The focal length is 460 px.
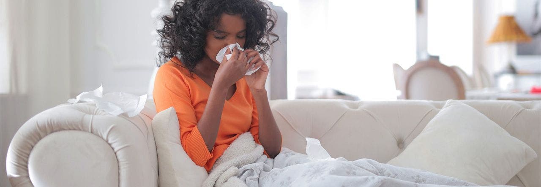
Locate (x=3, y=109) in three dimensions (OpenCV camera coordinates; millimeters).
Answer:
(-1034, 62, 1786)

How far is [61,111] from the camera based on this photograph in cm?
100

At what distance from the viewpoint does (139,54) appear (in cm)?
353

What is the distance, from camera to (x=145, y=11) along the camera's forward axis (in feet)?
11.5

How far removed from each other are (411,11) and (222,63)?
557 cm

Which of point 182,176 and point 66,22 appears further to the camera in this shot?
point 66,22

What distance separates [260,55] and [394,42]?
461cm

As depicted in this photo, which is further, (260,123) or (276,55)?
(276,55)

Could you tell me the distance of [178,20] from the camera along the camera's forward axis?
4.77 feet

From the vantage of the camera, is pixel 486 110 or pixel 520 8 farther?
pixel 520 8

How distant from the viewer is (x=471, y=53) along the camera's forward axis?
668 centimetres

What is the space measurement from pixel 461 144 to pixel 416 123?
232 millimetres

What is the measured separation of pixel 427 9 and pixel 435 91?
3708 mm

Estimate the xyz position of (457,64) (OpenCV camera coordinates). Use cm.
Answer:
(272, -42, 670)

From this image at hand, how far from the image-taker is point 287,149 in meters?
1.58

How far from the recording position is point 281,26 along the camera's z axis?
6.66 feet

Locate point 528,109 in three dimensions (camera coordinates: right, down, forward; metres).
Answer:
(0.95, 0.06, 1.71)

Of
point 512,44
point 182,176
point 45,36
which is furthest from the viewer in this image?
point 512,44

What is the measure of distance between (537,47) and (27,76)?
6099mm

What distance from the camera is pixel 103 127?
99 cm

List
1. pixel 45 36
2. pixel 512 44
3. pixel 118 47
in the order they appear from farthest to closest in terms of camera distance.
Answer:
pixel 512 44, pixel 118 47, pixel 45 36

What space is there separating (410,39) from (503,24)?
1.16 meters

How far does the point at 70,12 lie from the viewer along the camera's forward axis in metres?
2.89
